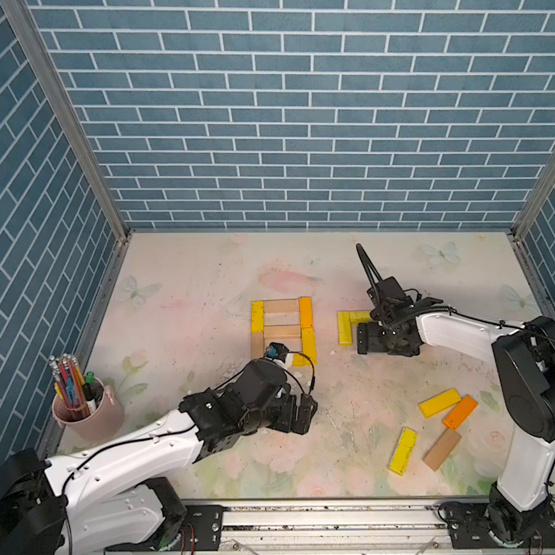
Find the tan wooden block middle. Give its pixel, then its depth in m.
(256, 339), 0.996 m
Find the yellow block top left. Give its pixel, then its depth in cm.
(257, 308), 104.7 cm
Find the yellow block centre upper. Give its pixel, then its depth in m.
(308, 339), 0.994 m
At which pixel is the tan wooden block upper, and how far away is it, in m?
(271, 306), 1.056 m
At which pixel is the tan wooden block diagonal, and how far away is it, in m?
(269, 330), 1.012 m
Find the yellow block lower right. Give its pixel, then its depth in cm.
(399, 457), 82.9 cm
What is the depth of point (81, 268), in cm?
105.9
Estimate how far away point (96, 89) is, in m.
0.940
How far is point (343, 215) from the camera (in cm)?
123.3
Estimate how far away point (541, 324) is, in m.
0.545
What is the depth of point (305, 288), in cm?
110.7
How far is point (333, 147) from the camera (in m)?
1.052
